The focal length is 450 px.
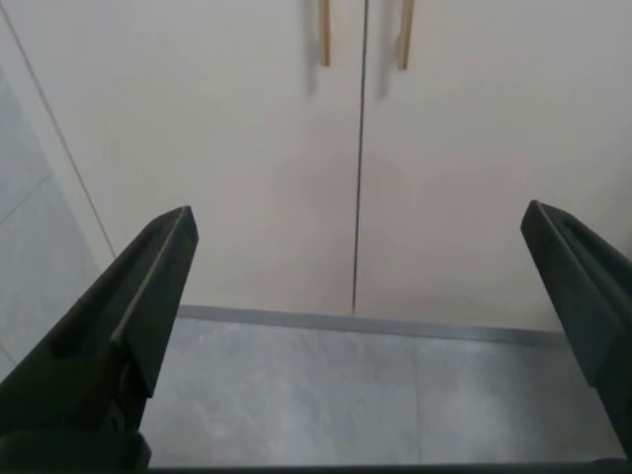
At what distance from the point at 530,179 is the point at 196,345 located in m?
0.70

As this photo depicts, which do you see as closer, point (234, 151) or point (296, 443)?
point (234, 151)

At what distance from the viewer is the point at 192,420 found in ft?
2.68

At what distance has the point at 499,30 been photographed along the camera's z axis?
17.72 inches

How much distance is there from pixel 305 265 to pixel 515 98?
0.39 meters

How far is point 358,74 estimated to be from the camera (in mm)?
501

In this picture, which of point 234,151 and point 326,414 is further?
point 326,414

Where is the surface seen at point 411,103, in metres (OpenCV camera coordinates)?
(0.110, -0.155, 0.517)

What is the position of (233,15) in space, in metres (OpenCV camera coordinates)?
(-0.088, -0.235, 0.475)

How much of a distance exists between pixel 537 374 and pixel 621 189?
43.4 centimetres

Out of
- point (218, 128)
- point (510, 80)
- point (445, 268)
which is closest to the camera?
point (510, 80)

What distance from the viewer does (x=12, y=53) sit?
537 millimetres

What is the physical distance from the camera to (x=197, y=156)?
1.986 ft

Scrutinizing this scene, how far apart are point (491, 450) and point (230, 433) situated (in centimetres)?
45.4

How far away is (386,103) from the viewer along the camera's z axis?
521 mm

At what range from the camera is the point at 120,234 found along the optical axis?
72.6 cm

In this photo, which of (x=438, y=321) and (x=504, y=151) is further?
(x=438, y=321)

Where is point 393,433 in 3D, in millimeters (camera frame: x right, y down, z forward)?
(135, 347, 778)

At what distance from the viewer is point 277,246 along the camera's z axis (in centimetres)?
70.4

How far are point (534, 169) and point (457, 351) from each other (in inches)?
18.12

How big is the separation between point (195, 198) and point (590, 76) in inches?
20.46

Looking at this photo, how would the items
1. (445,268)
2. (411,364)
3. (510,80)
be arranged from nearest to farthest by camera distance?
(510,80) → (445,268) → (411,364)

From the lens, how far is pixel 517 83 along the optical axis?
1.590 ft
